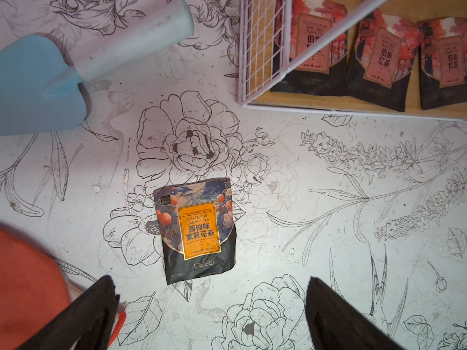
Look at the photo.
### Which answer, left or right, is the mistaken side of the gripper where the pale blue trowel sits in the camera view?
right

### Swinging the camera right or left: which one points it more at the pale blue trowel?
left

